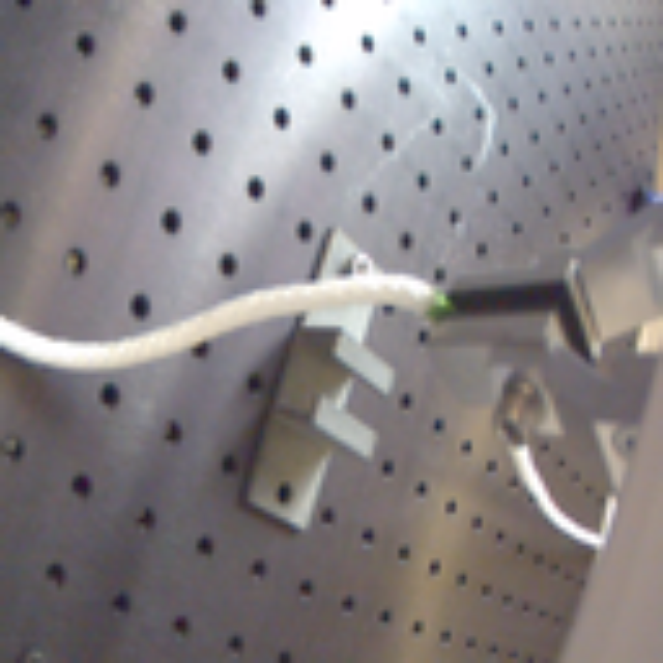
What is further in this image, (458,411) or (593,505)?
(593,505)

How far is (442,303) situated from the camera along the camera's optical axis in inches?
5.32

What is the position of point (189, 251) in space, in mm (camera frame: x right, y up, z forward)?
(-52, 22, 185)

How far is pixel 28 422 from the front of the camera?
0.504 feet

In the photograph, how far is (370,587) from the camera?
24.0 cm

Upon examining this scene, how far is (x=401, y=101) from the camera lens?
0.242 metres

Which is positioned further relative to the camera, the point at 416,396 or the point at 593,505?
the point at 593,505

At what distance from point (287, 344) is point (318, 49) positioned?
9.3cm

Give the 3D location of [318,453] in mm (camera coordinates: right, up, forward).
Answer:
(-7, -35, 216)

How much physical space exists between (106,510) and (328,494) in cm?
9.3

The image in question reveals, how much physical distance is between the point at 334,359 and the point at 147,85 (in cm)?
9.8

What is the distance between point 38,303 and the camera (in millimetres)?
155

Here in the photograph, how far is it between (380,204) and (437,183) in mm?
38

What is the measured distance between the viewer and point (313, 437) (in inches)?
8.19

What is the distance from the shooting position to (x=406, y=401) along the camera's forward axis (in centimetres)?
25.4

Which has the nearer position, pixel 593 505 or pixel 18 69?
pixel 18 69

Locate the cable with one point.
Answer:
(214, 328)

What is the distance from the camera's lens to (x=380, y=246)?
23.7 cm

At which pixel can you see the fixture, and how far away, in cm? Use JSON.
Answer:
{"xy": [328, 432], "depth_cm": 18.8}
